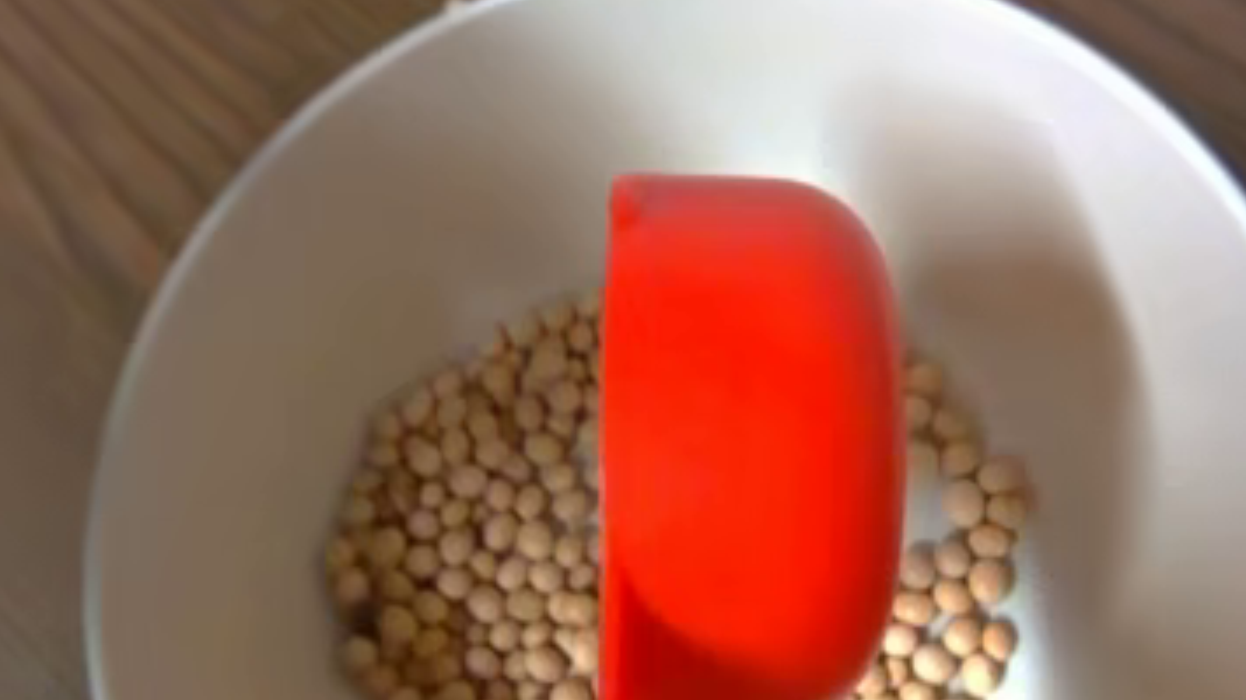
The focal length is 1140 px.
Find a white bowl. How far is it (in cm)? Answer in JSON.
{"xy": [803, 64], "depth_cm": 17.3}
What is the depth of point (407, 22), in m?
0.30
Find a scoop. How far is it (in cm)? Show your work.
Location: (750, 355)
Opposite edges: (602, 528), (896, 530)
Size in the image = √((896 - 602)² + (530 - 528)²) = 294 px
True size ≈ 2.6 cm
Distance from the camera = focal length × true size / size in the image = 1140 × 2.6 / 294 = 10.1 cm
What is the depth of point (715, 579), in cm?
9.5
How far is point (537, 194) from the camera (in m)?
0.20
